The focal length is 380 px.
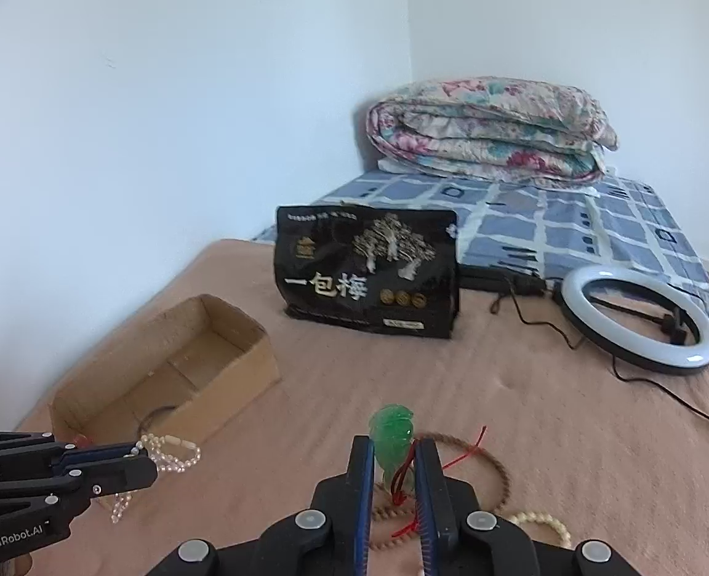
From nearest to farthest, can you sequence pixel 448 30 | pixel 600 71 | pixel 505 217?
pixel 505 217
pixel 600 71
pixel 448 30

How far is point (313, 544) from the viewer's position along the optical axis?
0.065 metres

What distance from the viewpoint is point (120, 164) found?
53.2 cm

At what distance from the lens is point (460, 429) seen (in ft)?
1.075

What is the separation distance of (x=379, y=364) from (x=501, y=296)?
218 mm

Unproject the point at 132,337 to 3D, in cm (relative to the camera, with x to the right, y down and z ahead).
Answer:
(-28.7, 5.2, 42.4)

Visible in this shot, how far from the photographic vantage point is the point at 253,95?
0.762 meters

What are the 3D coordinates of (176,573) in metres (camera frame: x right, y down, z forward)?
(-0.037, 0.054, 0.053)

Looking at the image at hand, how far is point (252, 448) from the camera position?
1.102 ft

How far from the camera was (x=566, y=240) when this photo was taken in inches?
27.20

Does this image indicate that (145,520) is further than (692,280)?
No

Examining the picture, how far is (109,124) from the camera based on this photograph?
0.491 metres

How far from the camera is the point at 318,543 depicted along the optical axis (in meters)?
0.066

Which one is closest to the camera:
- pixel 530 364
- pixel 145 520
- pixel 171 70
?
pixel 145 520

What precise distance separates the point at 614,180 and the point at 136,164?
4.783ft

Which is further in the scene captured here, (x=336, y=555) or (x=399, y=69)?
(x=399, y=69)

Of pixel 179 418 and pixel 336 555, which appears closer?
pixel 336 555

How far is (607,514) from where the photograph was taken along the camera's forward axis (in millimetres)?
218

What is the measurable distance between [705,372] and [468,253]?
0.446 metres

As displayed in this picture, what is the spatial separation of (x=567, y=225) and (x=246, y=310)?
693 millimetres

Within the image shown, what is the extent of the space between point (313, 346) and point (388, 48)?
4.104 feet

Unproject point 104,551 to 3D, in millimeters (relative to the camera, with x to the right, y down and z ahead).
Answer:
(-250, 233, 235)

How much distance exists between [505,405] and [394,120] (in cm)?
99.0
